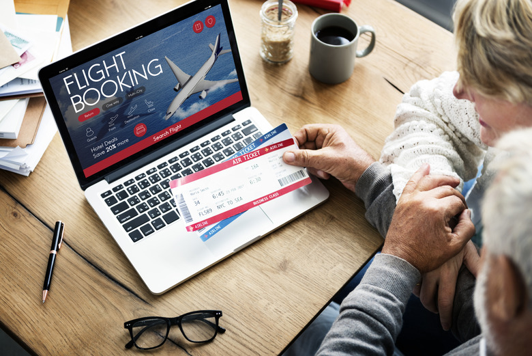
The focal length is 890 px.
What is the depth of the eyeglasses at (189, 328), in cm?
121.4
